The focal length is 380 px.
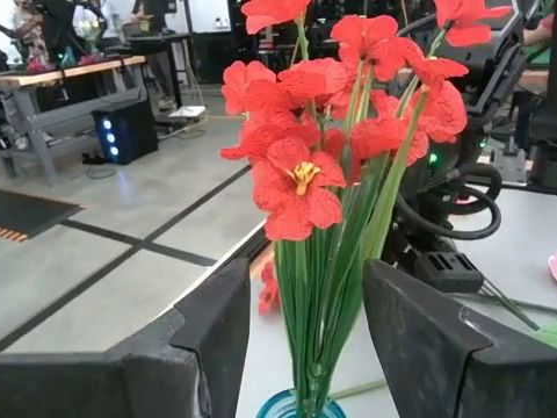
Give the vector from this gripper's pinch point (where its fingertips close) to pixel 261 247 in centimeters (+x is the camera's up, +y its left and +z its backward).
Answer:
(-3.6, 3.3, -43.5)

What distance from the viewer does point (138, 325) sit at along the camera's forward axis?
1.59 m

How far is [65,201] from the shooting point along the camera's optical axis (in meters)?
2.74

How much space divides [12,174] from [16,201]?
656 millimetres

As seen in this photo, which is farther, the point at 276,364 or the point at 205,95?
the point at 205,95

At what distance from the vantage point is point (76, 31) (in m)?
3.20

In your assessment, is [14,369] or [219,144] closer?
[14,369]

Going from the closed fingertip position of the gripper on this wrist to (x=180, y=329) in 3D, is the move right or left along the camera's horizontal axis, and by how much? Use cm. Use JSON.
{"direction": "left", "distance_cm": 2.5}

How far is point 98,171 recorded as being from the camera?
127.36 inches

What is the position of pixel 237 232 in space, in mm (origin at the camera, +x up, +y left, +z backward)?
(-140, 245, -2223)

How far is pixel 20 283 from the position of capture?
1.90 m

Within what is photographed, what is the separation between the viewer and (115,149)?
3294 millimetres

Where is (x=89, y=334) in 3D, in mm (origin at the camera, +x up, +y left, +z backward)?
(-531, 797, -1557)

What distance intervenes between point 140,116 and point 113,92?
0.34 metres

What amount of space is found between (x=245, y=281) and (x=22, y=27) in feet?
12.35

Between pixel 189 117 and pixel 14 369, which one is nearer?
pixel 14 369

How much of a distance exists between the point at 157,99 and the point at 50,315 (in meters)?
3.34

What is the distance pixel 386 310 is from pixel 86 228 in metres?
2.61

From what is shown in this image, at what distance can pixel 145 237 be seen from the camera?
87.80 inches

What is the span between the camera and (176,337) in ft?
0.20

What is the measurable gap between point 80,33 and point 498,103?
12.444ft

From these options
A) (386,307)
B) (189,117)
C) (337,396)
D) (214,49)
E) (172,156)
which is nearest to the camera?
(386,307)

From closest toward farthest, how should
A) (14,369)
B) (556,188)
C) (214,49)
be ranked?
(14,369), (556,188), (214,49)

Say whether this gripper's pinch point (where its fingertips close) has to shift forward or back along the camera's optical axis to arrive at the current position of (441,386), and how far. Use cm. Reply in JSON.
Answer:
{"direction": "back", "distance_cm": 4.3}

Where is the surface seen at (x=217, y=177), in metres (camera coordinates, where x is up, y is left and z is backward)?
(0.254, 0.487, -2.996)

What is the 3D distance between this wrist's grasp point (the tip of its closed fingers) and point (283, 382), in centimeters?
27.8

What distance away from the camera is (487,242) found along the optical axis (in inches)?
20.48
